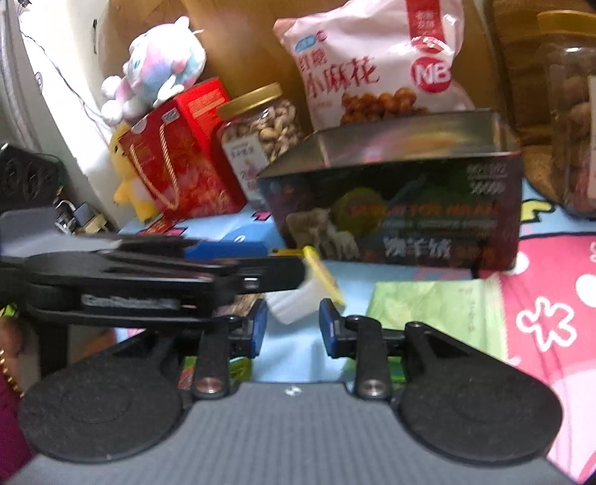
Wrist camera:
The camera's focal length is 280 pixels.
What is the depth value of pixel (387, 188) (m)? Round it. approx. 0.17 meters
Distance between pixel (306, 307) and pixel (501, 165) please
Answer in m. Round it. approx. 0.15 meters
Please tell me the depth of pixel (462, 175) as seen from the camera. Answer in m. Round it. approx. 0.13 meters
